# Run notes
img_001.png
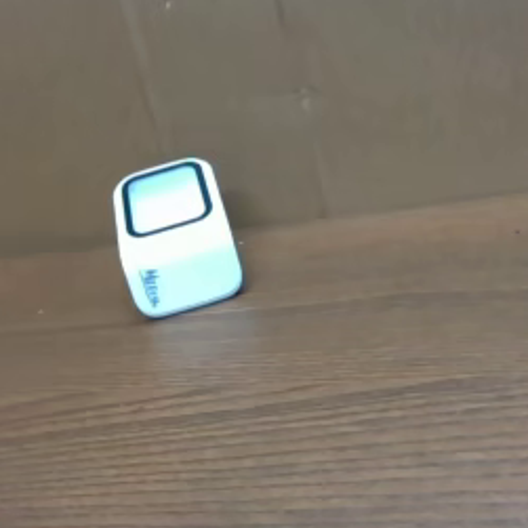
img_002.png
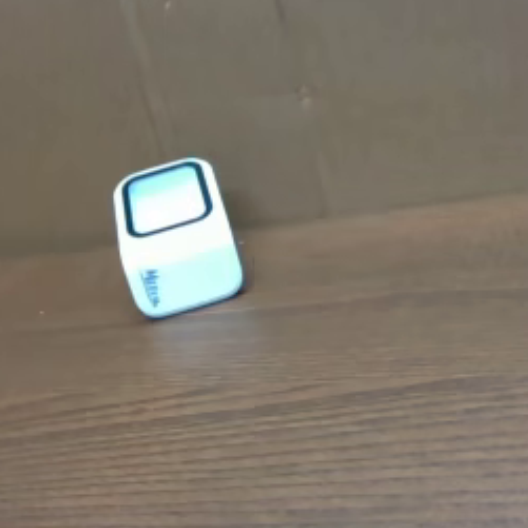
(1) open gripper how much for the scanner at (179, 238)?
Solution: I'd estimate 3.6 inches.
